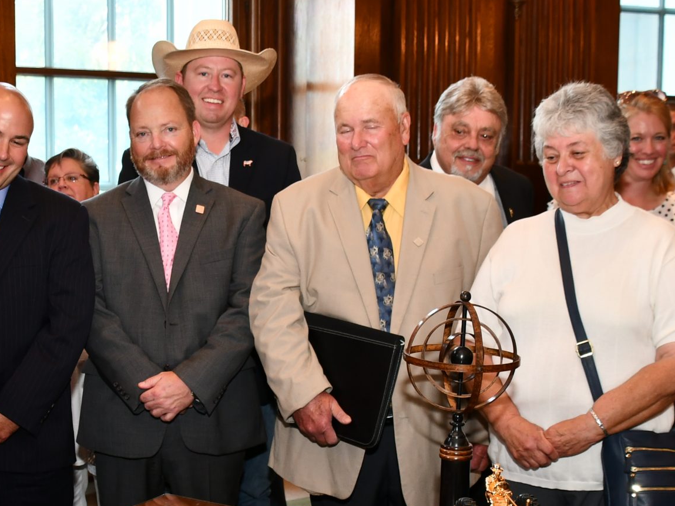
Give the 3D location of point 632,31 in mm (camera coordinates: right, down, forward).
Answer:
(1883, -1417, 7614)

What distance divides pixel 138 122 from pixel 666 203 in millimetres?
2090

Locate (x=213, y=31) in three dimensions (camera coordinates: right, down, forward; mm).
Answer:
(-466, -821, 4206)

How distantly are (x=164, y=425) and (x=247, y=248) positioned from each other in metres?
0.58

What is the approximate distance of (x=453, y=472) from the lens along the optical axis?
2.31 metres

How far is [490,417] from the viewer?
2817mm

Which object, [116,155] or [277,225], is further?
[116,155]

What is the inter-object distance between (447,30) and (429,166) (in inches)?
38.4

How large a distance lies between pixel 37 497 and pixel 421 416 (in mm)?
1100

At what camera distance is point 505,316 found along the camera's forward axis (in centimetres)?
285

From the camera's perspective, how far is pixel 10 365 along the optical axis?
3040 millimetres

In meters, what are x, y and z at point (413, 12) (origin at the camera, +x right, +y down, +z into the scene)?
(0.38, -1.23, 5.92)

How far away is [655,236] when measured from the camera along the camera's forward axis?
285 cm

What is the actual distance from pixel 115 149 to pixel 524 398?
3.36 metres

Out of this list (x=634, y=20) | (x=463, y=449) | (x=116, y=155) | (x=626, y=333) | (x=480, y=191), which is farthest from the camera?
(x=634, y=20)

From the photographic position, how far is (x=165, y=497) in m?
2.56

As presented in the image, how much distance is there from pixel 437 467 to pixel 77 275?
1157 millimetres

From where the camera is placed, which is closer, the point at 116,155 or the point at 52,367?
the point at 52,367

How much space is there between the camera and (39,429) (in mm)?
3015

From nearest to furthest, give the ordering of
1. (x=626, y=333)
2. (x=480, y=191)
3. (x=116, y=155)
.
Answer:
(x=626, y=333) → (x=480, y=191) → (x=116, y=155)

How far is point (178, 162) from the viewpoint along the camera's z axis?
3.28 metres

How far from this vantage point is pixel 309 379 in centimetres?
300

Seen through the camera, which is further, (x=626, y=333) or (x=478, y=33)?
(x=478, y=33)
